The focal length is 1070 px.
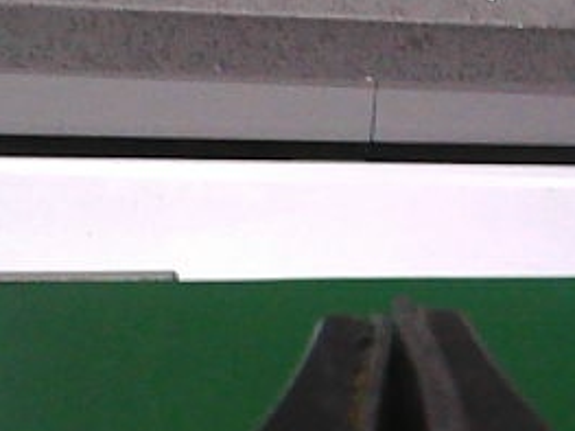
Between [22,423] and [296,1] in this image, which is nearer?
[22,423]

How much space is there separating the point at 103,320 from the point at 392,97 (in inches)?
9.99

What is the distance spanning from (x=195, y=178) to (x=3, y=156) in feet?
0.362

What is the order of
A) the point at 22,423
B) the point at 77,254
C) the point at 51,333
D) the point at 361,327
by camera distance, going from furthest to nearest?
the point at 77,254
the point at 51,333
the point at 22,423
the point at 361,327

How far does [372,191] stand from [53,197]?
0.175 m

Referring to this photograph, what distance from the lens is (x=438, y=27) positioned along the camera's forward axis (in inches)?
22.60

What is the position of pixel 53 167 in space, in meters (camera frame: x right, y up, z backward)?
(-0.131, 0.028, -0.620)

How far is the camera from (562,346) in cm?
41.6

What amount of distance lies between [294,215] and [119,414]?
224mm

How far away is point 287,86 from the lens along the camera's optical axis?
1.986ft

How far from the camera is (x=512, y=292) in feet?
1.445

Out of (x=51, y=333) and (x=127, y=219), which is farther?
(x=127, y=219)

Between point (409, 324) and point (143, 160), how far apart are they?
1.704 ft

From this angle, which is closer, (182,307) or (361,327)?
(361,327)

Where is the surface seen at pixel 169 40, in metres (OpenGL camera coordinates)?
(-0.063, 0.094, -0.580)

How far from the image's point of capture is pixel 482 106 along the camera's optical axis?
617mm

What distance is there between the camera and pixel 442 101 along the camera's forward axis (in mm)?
615

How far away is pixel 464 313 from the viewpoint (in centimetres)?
42.9

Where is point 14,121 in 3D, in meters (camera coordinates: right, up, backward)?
(-0.153, 0.054, -0.620)

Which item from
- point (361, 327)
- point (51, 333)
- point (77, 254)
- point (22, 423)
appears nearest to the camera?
point (361, 327)

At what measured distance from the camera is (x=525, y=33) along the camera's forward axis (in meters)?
0.576

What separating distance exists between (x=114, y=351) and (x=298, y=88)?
24.1 cm

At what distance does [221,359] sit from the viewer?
408mm
